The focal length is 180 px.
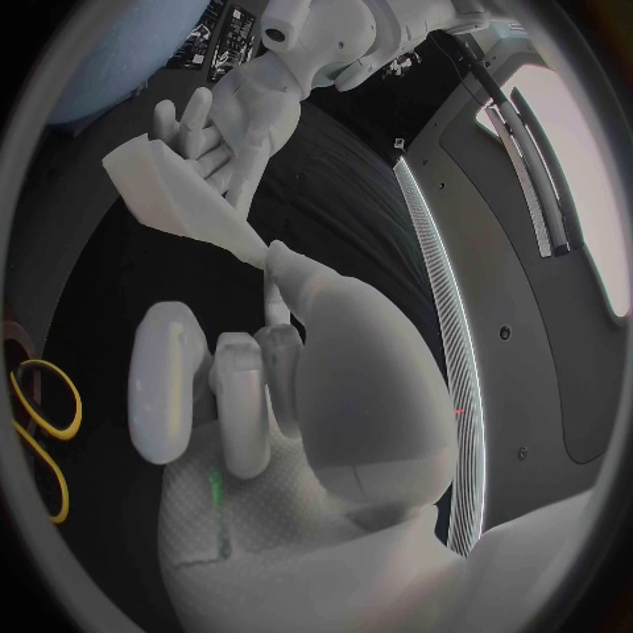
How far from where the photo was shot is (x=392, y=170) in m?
2.237

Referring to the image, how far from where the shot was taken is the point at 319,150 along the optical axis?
121.4 cm

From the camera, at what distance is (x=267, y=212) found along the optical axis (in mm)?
735

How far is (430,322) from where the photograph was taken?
1221 mm

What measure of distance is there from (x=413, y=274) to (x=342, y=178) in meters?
0.839

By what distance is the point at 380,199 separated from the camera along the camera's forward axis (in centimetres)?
145.6

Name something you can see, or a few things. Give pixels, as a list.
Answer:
- mask [178, 198]

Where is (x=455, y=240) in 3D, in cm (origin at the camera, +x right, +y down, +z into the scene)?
(133.1, -55.8, 126.4)

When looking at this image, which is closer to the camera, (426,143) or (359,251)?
(359,251)

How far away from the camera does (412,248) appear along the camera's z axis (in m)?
1.466

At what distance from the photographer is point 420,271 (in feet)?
4.593

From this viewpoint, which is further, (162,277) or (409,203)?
(409,203)

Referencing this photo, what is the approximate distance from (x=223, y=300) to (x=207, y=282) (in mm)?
72

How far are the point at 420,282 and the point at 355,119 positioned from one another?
2.145 meters

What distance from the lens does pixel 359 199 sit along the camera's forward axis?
4.022ft

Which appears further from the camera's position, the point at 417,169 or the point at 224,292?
the point at 417,169

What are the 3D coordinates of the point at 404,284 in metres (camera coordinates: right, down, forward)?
(0.666, -0.183, 1.167)

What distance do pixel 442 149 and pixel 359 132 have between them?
1202 mm
